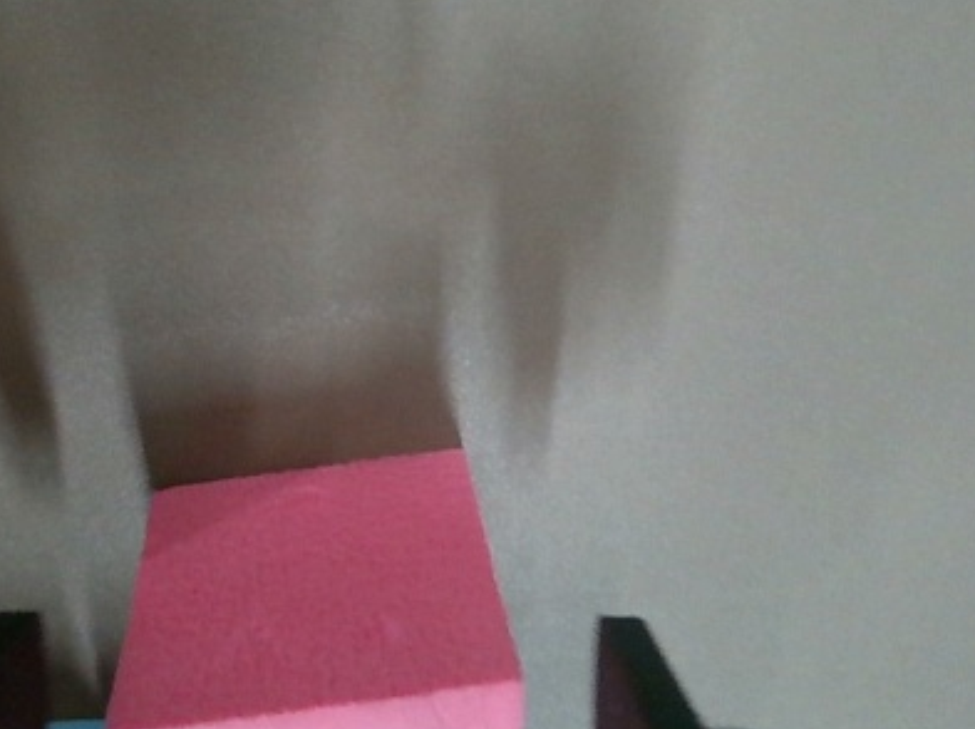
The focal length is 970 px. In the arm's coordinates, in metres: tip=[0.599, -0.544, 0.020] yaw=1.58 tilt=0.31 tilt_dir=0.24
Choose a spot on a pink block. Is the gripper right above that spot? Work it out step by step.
Pink block: pixel (313, 715)
Spot straight below the gripper: (319, 674)
Gap right in the picture: about 0.000 m
Gap up in the picture: about 0.023 m, after correcting for the viewing angle (in raw pixels, the point is below the landing spot)
Picture right, in the arm's axes = (cos(yaw), sin(yaw)) = (cos(1.58), sin(1.58)) = (-0.009, 1.000)
Picture up, in the arm's axes = (-sin(yaw), cos(yaw)) = (-1.000, -0.009)
Move = gap right * picture right + gap up * picture up = 0.000 * (-0.009, 1.000) + 0.023 * (-1.000, -0.009) = (-0.023, 0.000) m
Goal = tip + move = (0.599, -0.544) + (-0.023, 0.000) = (0.576, -0.544) m
Length of the move = sqrt((-0.023)^2 + 0.000^2) = 0.023 m
Lined up (within 0.02 m)? 0.023 >= 0.02, so no
